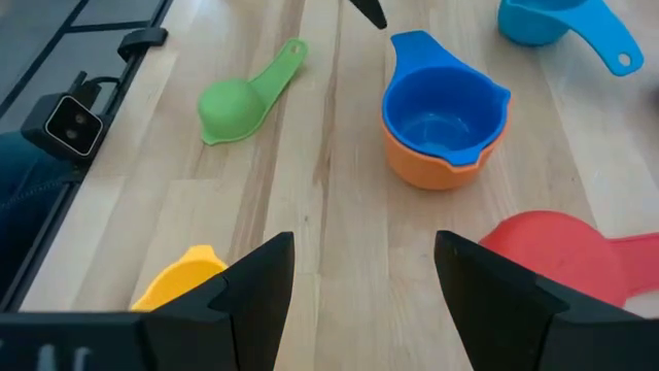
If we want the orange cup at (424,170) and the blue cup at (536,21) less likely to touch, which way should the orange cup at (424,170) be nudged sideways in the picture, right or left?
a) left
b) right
a) left
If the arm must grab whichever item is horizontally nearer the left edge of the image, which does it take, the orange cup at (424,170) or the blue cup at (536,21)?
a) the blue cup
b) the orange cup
b) the orange cup
